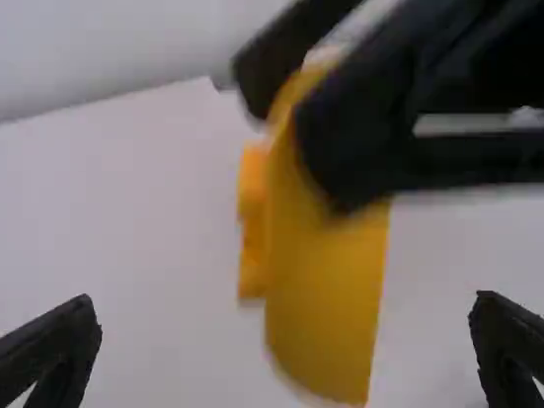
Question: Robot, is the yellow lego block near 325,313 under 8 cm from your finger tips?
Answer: Yes

